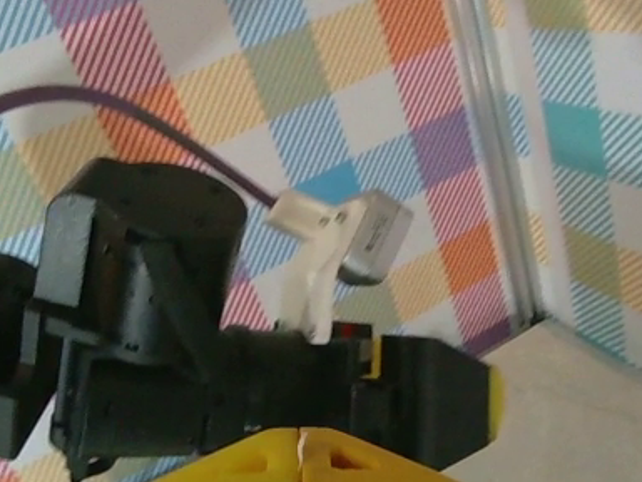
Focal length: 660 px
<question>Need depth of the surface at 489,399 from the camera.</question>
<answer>About 30 cm.</answer>
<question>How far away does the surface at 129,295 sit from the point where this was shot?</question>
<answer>About 23 cm.</answer>
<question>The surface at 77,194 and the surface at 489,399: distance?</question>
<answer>About 20 cm.</answer>
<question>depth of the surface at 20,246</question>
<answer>About 69 cm.</answer>
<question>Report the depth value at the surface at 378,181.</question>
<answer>About 85 cm.</answer>
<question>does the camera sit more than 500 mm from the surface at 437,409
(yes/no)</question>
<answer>No.</answer>
